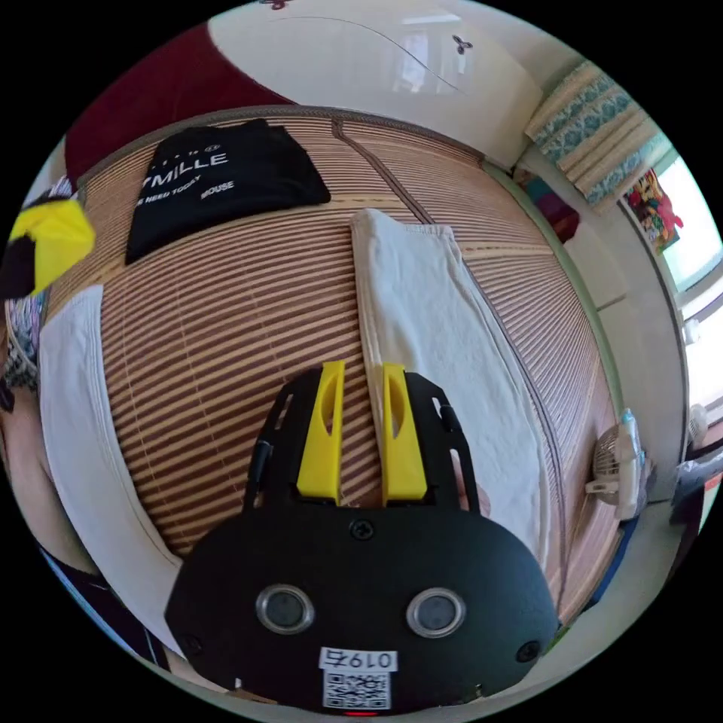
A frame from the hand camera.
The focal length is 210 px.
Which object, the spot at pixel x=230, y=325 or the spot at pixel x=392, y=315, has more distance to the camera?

spot at pixel x=392, y=315

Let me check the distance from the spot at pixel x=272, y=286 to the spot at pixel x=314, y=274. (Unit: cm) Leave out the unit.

3.2

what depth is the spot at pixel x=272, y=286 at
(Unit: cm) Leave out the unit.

13.3

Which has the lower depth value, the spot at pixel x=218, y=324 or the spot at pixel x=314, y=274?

spot at pixel x=218, y=324

